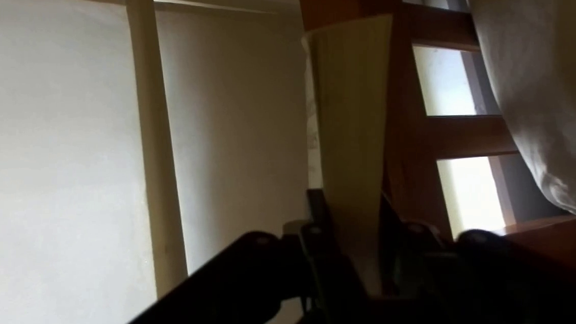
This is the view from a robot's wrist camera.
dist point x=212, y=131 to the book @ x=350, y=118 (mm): 193
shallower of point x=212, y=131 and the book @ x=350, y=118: book @ x=350, y=118
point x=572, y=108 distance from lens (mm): 239
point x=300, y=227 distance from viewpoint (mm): 139
